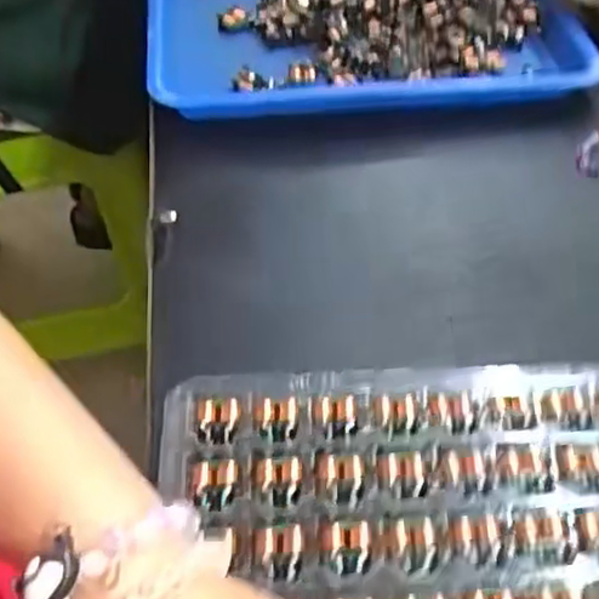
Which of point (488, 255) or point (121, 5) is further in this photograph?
point (121, 5)

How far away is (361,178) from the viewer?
0.535 m

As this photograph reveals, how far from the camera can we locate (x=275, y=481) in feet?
1.180

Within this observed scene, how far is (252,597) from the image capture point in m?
0.257

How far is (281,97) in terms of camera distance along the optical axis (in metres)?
0.560

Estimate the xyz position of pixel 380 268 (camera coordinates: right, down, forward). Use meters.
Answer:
(0.049, -0.019, 0.484)

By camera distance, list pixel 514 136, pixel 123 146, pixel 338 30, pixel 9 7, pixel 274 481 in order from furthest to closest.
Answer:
pixel 123 146 → pixel 9 7 → pixel 338 30 → pixel 514 136 → pixel 274 481

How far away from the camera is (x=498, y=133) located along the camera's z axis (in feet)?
1.836

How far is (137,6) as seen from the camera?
90.9cm

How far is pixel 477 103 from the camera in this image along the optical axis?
0.574 m

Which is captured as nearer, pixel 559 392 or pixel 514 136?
pixel 559 392

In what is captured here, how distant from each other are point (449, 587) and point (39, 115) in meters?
0.760

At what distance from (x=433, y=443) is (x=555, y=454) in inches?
2.21

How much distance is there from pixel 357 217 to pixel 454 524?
0.222 meters

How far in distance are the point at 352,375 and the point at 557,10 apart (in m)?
0.396

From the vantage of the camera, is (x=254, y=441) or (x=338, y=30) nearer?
(x=254, y=441)

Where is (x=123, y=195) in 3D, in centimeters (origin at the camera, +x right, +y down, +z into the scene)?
(-22.2, -13.2, 104.4)

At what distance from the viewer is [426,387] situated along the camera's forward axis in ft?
1.283

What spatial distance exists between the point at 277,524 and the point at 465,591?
82mm

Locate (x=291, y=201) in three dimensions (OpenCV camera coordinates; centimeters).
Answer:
(-0.4, -6.3, 52.4)

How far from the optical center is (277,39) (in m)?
0.636

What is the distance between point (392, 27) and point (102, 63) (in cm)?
38.8

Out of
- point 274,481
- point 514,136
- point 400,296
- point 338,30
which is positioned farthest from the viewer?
point 338,30
